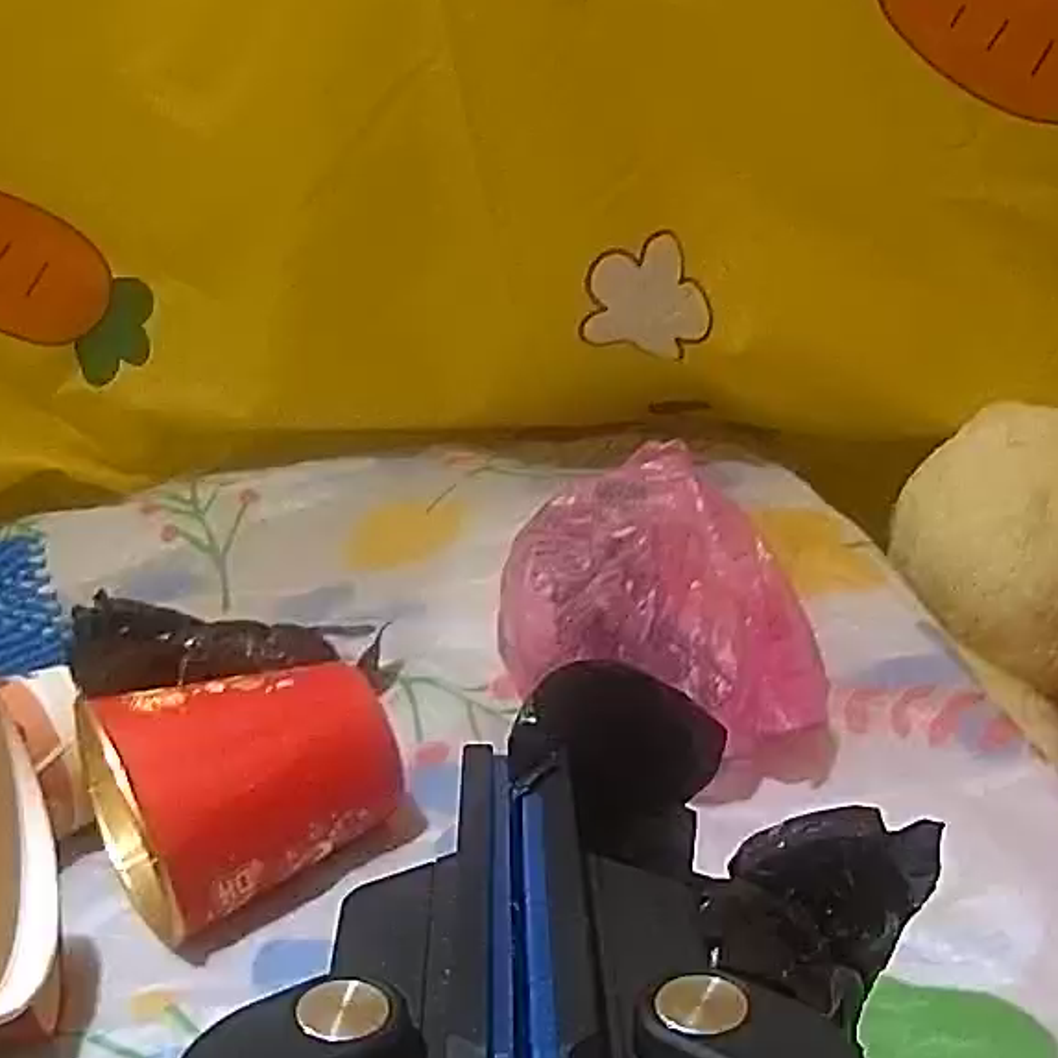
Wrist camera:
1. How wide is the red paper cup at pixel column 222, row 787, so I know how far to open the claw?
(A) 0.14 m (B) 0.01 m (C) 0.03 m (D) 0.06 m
D
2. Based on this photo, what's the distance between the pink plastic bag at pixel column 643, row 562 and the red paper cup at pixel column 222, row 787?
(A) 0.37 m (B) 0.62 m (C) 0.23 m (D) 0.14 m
D
